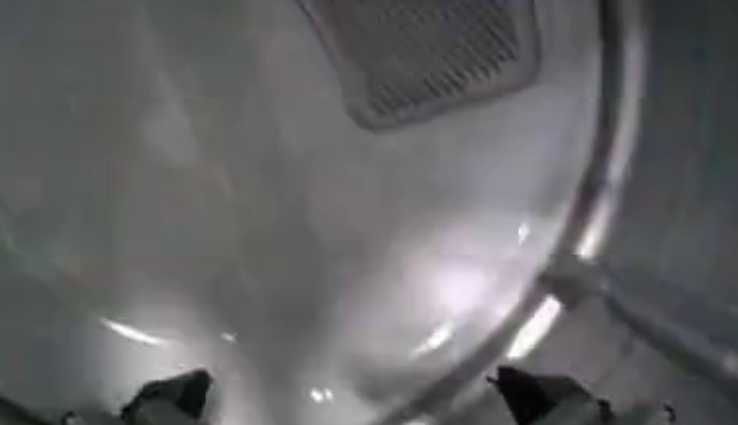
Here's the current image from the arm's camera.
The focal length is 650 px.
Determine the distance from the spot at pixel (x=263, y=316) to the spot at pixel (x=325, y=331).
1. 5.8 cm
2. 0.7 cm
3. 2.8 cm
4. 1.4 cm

1

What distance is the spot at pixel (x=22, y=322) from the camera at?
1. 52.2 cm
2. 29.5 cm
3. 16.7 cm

1

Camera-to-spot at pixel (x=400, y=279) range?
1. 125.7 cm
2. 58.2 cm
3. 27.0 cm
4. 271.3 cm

2

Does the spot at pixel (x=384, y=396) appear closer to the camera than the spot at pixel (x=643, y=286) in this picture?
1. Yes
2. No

2

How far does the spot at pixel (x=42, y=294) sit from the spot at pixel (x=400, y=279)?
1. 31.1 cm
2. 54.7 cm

1

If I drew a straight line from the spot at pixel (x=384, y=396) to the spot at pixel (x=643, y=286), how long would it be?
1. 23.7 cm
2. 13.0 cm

1

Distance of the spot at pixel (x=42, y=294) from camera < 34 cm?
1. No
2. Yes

1

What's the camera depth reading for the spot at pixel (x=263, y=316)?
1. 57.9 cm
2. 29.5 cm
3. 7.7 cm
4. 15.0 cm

1

